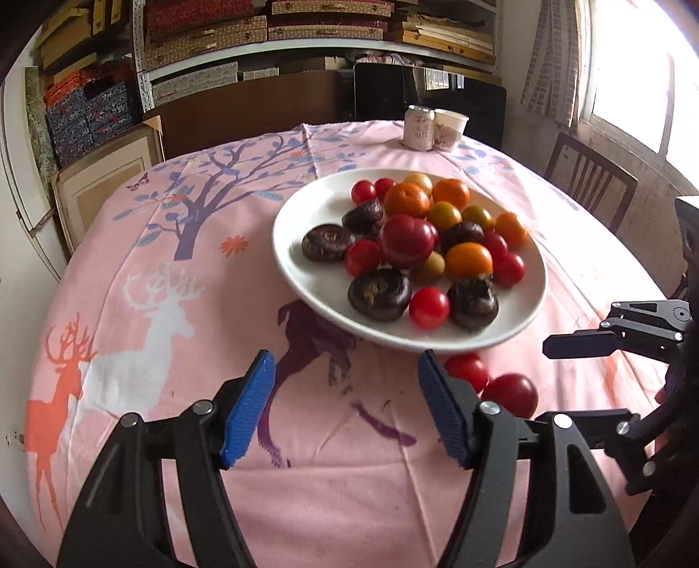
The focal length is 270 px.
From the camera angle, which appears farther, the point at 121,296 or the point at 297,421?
the point at 121,296

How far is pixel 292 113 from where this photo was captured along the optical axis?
0.98 meters

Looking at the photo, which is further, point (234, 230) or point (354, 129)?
point (354, 129)

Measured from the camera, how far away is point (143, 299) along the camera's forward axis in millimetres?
206

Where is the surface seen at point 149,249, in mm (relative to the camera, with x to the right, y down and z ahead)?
(-235, -46, 258)

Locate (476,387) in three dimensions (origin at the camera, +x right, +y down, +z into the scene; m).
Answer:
(0.080, 0.061, 0.143)

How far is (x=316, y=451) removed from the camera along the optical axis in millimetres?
136

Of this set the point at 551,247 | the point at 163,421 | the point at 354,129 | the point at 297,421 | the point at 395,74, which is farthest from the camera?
the point at 395,74

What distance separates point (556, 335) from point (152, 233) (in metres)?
0.43

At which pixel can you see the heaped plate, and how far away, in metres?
[315,280], 0.209 metres

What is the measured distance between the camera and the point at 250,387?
0.285 ft

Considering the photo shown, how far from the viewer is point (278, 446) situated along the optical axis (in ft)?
0.45

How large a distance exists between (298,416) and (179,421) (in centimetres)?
9.9

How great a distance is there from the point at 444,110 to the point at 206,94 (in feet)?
3.18

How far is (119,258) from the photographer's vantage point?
0.25 metres

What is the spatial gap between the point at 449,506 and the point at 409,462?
0.04 meters

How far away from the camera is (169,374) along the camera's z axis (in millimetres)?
162

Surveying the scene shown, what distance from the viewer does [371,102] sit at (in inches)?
38.83
